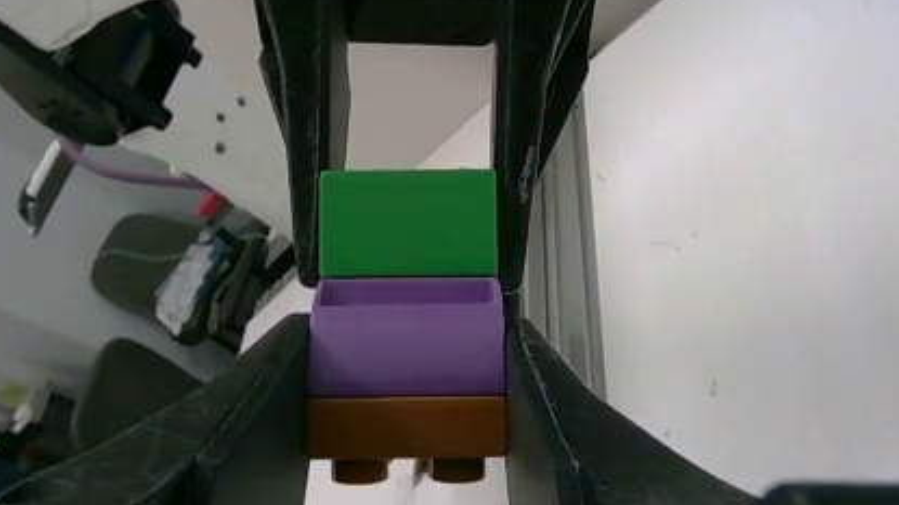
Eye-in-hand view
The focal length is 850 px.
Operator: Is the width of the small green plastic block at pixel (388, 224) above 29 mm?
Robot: Nope
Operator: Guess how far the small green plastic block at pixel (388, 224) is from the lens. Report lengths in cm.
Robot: 15.1 cm
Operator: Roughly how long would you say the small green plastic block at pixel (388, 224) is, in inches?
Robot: 1.2 in
